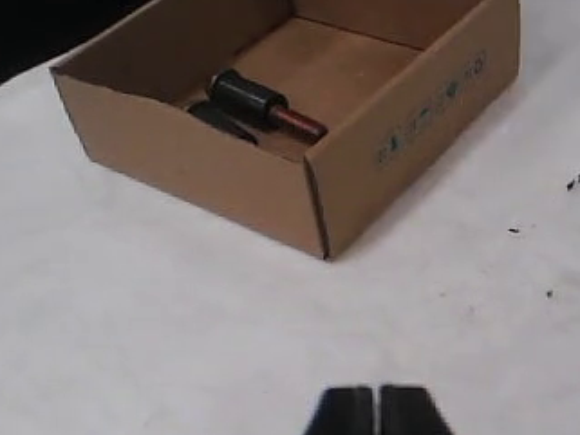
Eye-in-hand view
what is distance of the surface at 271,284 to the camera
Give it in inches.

13.6 in

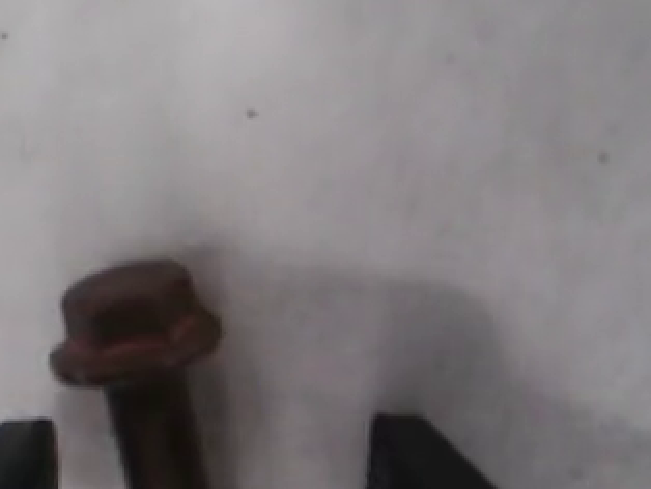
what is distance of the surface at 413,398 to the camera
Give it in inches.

5.5 in

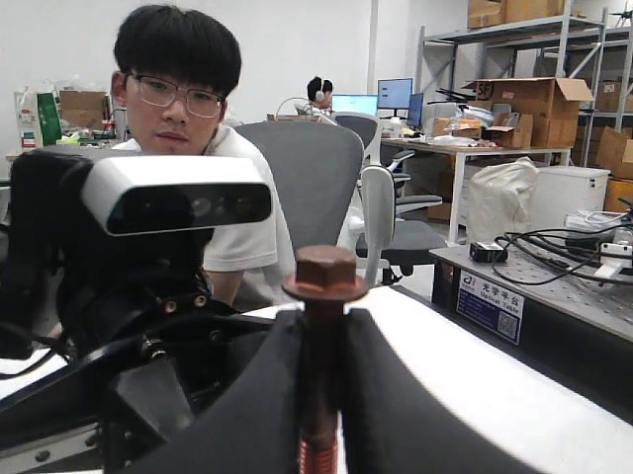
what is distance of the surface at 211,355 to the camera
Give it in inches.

7.7 in

